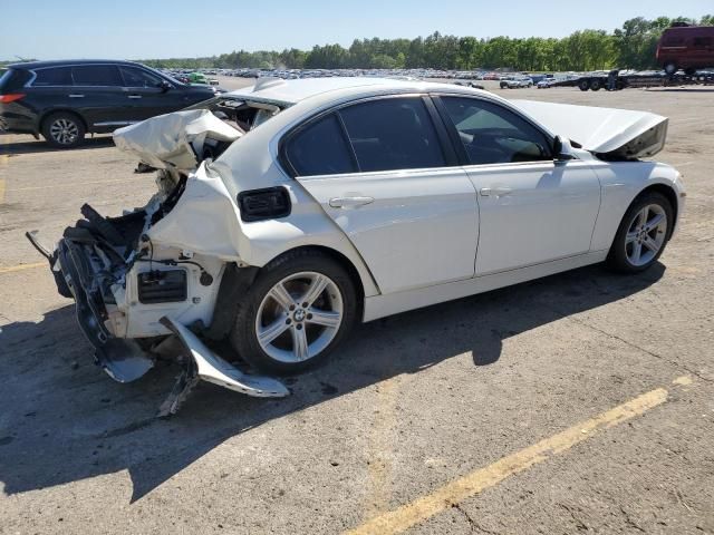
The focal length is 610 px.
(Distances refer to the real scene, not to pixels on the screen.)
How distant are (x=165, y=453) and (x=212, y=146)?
175 centimetres

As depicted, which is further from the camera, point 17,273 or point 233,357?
point 17,273

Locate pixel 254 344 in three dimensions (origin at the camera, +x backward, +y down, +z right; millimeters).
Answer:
(-3439, 440, -579)

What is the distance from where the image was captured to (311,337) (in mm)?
3797

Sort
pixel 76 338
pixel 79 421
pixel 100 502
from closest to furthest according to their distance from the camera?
pixel 100 502
pixel 79 421
pixel 76 338

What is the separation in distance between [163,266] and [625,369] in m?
2.83

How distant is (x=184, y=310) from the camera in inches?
132

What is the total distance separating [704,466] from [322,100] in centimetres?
280

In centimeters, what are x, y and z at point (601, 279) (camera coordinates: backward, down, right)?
(-522, 10, 211)

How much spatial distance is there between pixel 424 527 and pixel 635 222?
3.63 meters

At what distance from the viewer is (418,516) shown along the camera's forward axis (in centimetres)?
258

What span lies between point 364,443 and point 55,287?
131 inches

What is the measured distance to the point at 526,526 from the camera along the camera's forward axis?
8.27 feet

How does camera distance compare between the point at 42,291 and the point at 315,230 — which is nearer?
the point at 315,230

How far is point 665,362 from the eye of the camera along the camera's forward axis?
3834mm

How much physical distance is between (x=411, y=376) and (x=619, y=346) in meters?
1.48

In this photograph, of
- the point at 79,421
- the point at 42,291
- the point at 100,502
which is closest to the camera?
the point at 100,502

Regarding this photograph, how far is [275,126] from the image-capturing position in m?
3.49

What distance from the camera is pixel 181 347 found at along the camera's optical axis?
3.37 metres

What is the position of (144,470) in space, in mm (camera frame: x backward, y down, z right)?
(-2840, 954, -996)

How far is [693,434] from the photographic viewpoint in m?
3.12

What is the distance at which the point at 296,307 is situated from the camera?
355cm

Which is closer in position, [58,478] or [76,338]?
[58,478]
